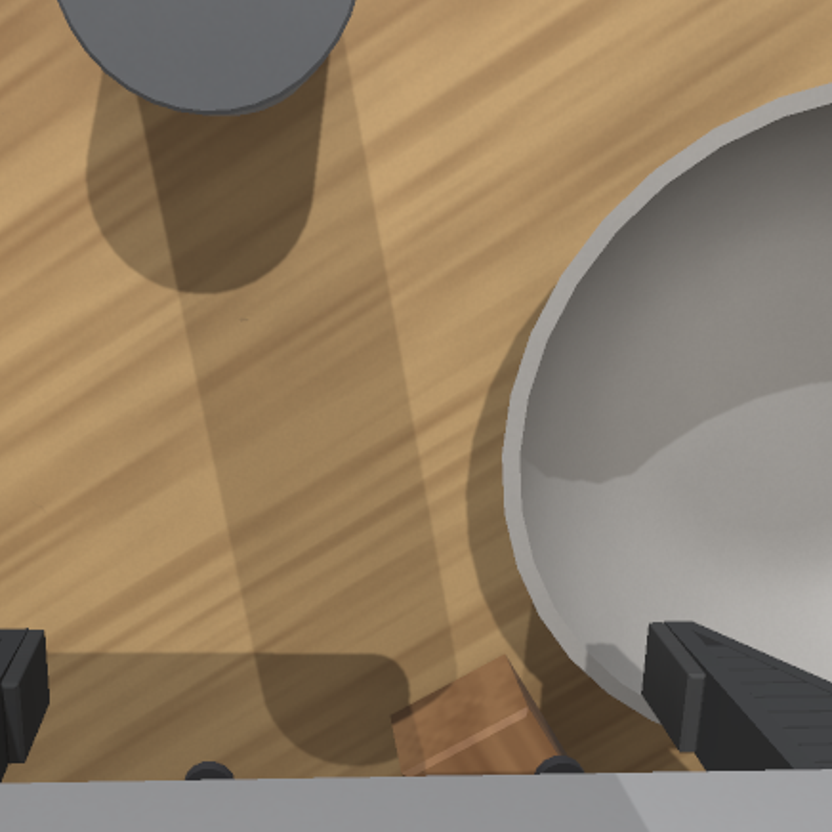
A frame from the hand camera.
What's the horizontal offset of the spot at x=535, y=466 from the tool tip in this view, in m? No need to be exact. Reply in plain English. To line the gripper up with the spot at x=535, y=466, it needs to move 0.03 m right.
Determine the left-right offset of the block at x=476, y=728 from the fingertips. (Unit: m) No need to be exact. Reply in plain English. Seen from the wrist camera, the block at x=476, y=728 is offset from the fingertips by 0.03 m right.
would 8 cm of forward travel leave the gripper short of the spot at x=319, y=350 no
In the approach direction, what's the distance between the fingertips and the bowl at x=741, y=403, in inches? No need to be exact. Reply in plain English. The gripper's remaining advance to be level with the bowl at x=741, y=403 is 2 in.
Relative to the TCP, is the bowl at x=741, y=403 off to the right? yes
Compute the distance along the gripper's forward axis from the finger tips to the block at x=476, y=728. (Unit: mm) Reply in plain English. The forward offset of the block at x=476, y=728 from the gripper's fingertips along the tool axis is 35 mm.
